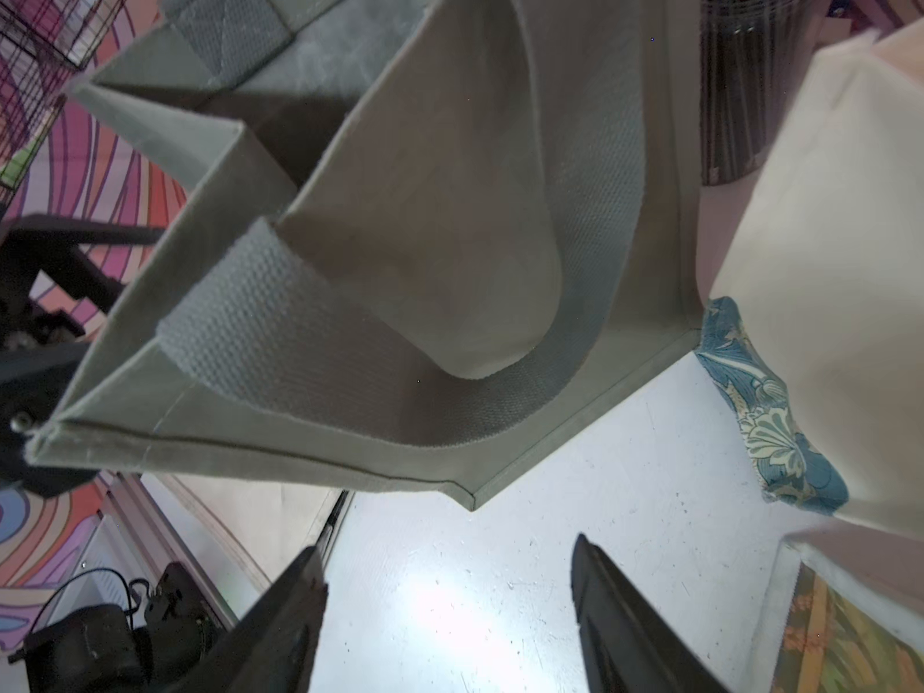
<question>Which horizontal and vertical shift centers the end effector on the canvas bag at pixel [867, 367] (m)?</question>
<answer>0.144 m right and 0.021 m up in the end effector's frame.</answer>
<question>How much more forward travel do the fingers need to be level with the canvas bag at pixel [867, 367] (m)?</question>
<answer>0.057 m from the fingertips.</answer>
